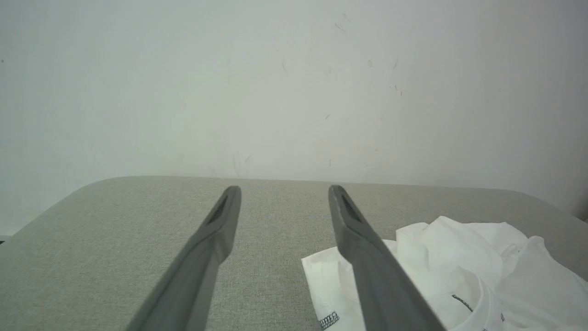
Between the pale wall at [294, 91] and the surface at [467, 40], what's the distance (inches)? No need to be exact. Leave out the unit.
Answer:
17
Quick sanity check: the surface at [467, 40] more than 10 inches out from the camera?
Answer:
yes
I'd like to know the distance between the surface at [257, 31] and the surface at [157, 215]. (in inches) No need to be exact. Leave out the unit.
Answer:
16
